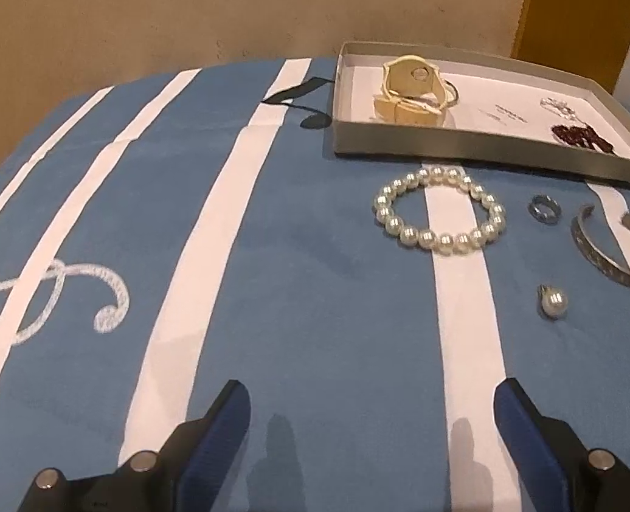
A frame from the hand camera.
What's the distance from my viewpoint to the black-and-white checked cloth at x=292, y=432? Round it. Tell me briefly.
I can't spot any black-and-white checked cloth.
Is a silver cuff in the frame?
yes
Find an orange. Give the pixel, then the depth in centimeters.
The camera can't see the orange from here.
